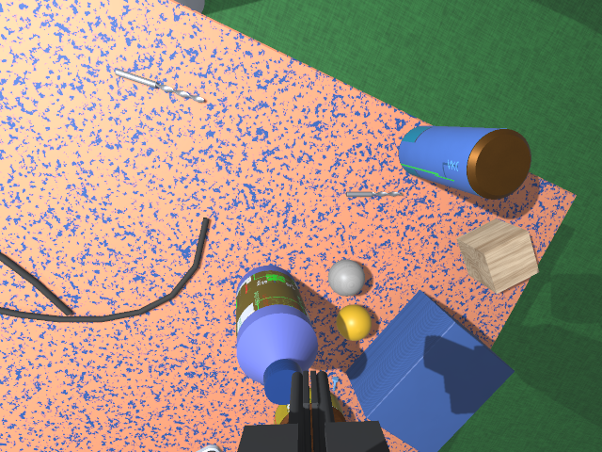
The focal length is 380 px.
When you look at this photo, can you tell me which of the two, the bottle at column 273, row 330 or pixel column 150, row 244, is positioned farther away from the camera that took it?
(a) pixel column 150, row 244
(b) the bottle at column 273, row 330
(a) pixel column 150, row 244
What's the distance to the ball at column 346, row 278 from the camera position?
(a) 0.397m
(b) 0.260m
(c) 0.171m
(a) 0.397m
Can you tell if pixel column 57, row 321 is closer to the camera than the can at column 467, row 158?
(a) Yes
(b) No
(b) No
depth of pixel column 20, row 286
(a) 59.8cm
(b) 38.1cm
(b) 38.1cm
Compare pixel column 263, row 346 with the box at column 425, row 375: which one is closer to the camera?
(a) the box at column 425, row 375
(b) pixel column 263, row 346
(b) pixel column 263, row 346
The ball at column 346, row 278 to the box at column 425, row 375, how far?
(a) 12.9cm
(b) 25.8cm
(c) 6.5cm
(a) 12.9cm
